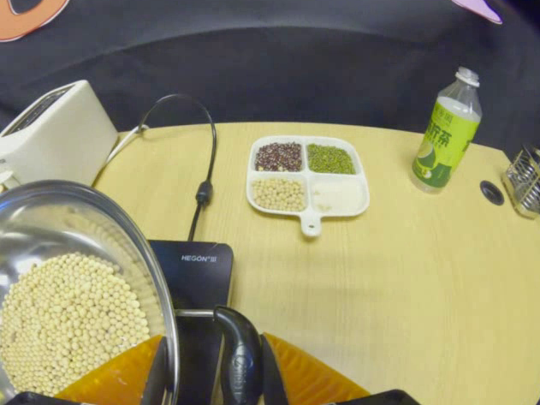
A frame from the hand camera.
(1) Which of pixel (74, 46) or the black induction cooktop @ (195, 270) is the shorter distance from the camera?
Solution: The black induction cooktop @ (195, 270) is closer to the camera.
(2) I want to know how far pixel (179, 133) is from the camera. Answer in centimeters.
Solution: 48.1 cm or so.
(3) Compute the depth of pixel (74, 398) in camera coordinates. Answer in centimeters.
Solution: Its depth is about 5.5 cm.
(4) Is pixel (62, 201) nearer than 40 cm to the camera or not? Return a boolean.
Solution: True
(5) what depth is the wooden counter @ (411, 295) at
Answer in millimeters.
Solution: The wooden counter @ (411, 295) sits about 269 mm away.
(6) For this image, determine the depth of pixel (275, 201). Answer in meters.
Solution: Looks like 0.348 m.
